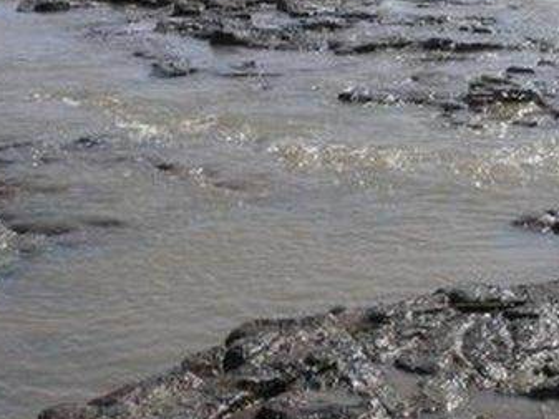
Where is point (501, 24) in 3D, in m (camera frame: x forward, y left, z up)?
(12.61, -1.97, 1.66)

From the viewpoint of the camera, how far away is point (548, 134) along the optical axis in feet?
29.0

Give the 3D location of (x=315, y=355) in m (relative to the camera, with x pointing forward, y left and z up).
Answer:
(5.66, -0.15, -0.57)

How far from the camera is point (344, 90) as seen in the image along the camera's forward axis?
10303 millimetres

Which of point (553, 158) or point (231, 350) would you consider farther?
point (553, 158)

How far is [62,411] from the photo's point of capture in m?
5.40

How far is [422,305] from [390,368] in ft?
1.92

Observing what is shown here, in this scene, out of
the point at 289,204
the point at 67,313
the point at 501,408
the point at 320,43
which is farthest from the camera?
the point at 320,43

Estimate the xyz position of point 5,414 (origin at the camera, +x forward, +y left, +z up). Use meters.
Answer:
(5.56, 1.01, -0.77)

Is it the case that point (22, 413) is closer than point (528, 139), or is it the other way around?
point (22, 413)

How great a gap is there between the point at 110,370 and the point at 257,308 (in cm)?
81

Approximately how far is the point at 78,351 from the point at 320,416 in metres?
1.31

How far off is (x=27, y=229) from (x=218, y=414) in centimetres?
269

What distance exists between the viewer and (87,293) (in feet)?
22.0

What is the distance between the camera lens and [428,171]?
8.26 metres

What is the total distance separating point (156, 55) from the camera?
1196 cm

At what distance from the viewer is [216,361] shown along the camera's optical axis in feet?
18.7

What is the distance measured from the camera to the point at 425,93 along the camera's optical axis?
32.8 ft

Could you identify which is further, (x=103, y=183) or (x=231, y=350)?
(x=103, y=183)

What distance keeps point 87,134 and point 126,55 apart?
8.90ft

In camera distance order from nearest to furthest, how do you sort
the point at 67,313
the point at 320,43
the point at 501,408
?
the point at 501,408
the point at 67,313
the point at 320,43

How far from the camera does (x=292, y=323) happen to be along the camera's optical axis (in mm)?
6001

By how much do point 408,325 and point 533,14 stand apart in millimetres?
7827
